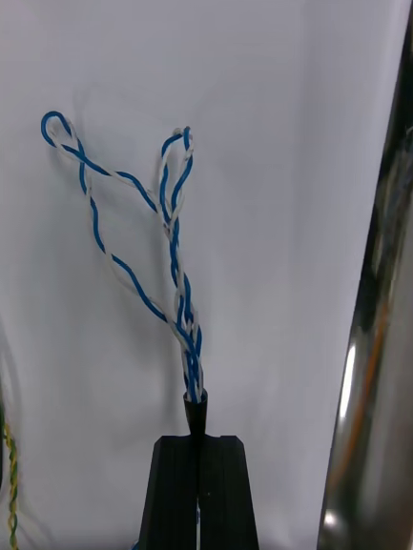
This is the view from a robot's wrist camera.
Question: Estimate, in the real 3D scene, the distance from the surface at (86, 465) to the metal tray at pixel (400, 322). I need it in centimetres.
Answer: 11.8 cm.

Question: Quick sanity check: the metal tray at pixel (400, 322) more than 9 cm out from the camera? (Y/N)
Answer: Y.

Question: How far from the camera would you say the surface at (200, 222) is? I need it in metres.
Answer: 0.106 m.

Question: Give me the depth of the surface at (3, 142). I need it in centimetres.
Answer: 9.3 cm.

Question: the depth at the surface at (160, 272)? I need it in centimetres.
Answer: 11.1 cm.

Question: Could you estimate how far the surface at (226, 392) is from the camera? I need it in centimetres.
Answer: 13.0 cm.

